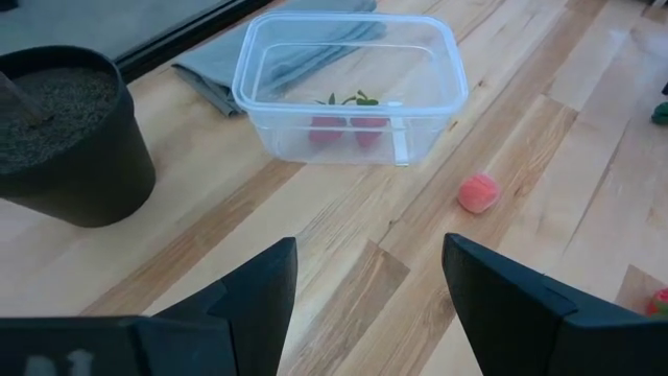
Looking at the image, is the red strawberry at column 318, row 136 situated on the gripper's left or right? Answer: left
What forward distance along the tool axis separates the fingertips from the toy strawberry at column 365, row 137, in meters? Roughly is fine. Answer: approximately 0.17 meters
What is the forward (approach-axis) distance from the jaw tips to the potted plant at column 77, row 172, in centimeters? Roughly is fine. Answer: approximately 11 centimeters
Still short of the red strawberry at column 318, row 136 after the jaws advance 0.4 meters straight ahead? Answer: no
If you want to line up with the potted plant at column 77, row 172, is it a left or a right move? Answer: left
